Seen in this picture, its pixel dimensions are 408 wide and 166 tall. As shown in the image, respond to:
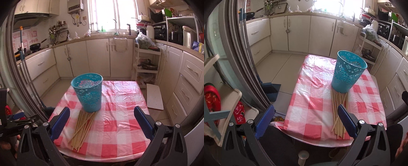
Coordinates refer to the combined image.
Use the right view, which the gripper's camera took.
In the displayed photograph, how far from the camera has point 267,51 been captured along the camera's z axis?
126.1 centimetres

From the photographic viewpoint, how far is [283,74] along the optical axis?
1029 mm

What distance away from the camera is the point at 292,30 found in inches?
41.30

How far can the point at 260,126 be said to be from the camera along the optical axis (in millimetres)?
66

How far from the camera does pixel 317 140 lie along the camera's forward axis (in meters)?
0.198

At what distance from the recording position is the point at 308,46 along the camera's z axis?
121.3 centimetres

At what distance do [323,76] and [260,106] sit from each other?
1.472ft

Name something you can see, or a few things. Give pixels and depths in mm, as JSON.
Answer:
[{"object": "chopsticks", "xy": [335, 112], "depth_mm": 266}]

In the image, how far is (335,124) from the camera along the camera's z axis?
0.753 ft

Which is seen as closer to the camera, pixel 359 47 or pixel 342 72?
pixel 342 72

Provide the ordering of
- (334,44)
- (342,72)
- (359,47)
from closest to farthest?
(342,72) → (359,47) → (334,44)

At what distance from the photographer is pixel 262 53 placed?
1.165 meters

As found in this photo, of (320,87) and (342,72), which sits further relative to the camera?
(320,87)

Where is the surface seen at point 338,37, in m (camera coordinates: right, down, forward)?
(0.493, -0.685, 0.965)

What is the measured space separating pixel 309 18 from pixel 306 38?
340mm

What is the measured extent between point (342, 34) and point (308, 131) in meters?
1.237

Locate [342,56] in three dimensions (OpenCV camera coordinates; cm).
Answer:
(16.5, -11.9, 31.0)

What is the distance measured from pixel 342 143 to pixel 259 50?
1.427m
